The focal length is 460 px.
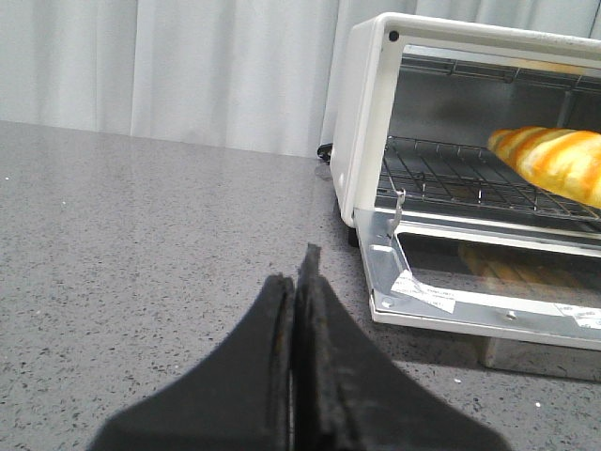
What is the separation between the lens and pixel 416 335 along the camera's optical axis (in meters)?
0.305

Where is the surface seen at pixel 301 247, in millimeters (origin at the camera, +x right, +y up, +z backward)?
(1, -39, -418)

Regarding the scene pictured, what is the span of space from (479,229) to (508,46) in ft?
0.488

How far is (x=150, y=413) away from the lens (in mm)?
59

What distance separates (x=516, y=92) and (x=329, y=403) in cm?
61.1

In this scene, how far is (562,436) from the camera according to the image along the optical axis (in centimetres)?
23.4

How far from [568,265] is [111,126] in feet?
2.205

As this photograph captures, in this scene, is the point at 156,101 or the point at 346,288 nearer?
the point at 346,288

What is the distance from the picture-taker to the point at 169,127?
760 millimetres

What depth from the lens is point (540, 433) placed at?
0.234m

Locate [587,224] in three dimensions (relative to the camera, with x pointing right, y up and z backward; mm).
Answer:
(276, -19, -448)

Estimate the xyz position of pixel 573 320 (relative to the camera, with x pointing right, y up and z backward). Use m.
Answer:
(0.164, -0.070, -0.280)

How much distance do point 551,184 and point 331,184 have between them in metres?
0.304

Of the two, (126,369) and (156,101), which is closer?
(126,369)

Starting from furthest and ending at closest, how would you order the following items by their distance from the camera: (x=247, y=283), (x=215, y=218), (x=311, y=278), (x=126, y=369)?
(x=215, y=218) → (x=247, y=283) → (x=126, y=369) → (x=311, y=278)

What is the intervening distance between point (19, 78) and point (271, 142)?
406 mm

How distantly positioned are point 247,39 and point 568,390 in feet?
2.050

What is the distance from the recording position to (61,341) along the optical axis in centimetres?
25.7

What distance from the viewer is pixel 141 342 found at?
10.41 inches

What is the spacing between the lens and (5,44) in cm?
71.0

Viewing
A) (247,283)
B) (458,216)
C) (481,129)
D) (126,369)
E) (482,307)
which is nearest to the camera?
(126,369)

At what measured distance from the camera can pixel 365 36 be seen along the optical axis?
39.8 centimetres

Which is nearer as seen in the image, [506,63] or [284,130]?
[506,63]
